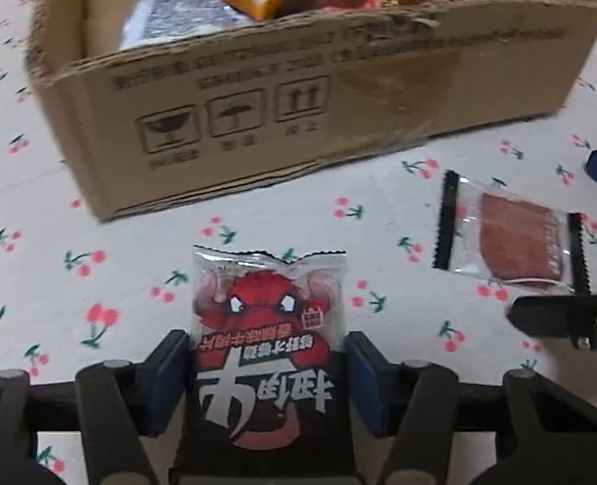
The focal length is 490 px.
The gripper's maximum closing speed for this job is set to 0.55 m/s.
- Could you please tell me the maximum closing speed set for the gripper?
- 0.55 m/s
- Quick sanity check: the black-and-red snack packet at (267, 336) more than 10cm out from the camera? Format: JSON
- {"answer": true}
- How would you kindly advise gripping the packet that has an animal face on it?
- Gently by its sides, without crushing it.
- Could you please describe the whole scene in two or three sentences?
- A black packet with a red bull's face on it lies between the dark gripper's fingers, on a white cloth with a cherry pattern. A smaller clear packet with black ends and reddish-brown contents lies to the right. Behind them is an open brown cardboard box with some packets visible inside.
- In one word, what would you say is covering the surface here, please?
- Tablecloth
